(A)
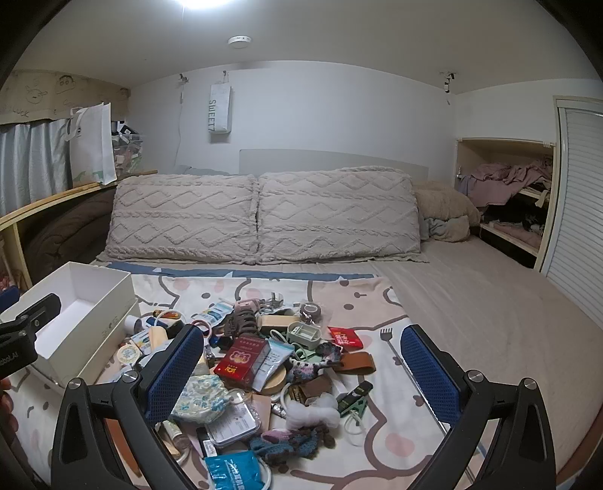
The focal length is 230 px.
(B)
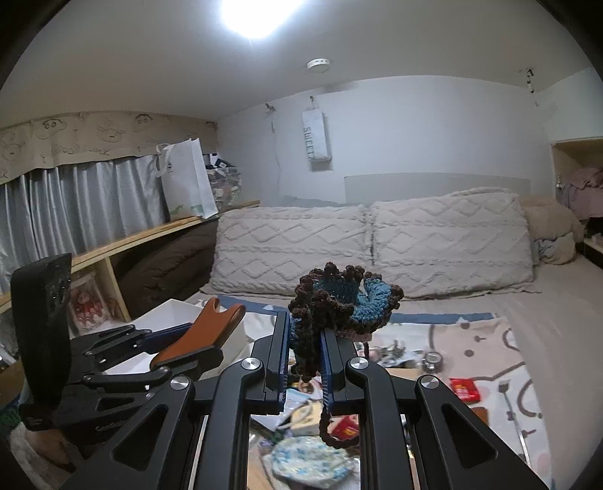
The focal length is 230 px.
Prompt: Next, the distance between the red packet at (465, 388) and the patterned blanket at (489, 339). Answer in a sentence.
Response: Measured in 3D, the distance from the red packet at (465, 388) to the patterned blanket at (489, 339) is 7.2 inches.

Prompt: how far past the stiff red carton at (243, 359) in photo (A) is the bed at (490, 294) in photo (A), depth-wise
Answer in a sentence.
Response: The additional distance from the camera to the bed at (490, 294) in photo (A), beyond the stiff red carton at (243, 359) in photo (A), is 9.8 inches.

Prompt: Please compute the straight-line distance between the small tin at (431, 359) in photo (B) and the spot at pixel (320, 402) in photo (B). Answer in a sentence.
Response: Between the small tin at (431, 359) in photo (B) and the spot at pixel (320, 402) in photo (B), the distance is 9.6 inches.

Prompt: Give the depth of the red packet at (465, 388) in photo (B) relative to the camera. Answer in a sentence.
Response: Looking through the camera, the red packet at (465, 388) in photo (B) is about 11.9 inches away.

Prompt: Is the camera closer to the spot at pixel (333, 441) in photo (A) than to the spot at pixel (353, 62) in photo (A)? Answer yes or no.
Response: Yes.

